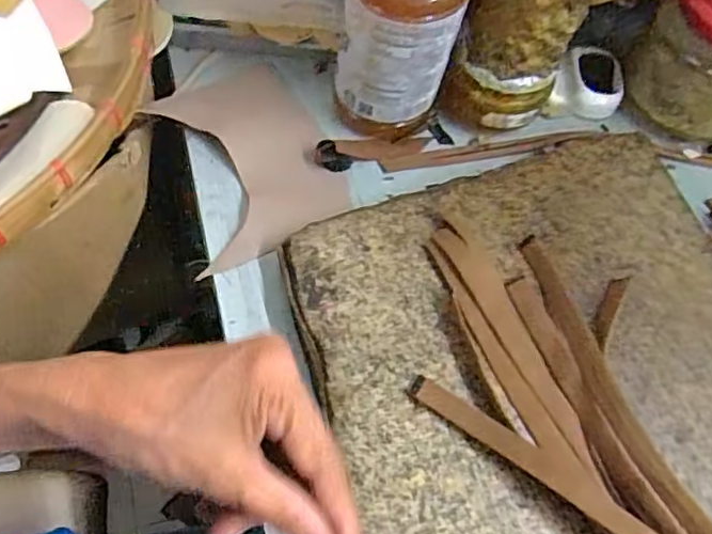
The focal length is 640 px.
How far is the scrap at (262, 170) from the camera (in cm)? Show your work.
Edges: (216, 75), (281, 245)
Real span ≈ 12.4 cm
Span in pixels = sqrt((281 - 216)^2 + (245 - 75)^2) = 182 px
Depth = focal length * real span / span in pixels = 640 * 12.4 / 182 = 43.6 cm
